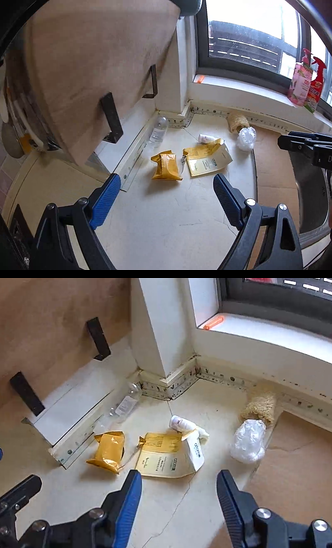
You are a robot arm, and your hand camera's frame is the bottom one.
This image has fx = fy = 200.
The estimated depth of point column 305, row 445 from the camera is 27.3 cm.
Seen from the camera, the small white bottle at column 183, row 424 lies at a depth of 34.4 cm.
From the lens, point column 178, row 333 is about 39.6 cm away.
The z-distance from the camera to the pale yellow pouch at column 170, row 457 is 33.0 cm.
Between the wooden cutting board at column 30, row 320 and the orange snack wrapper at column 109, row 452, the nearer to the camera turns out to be the wooden cutting board.
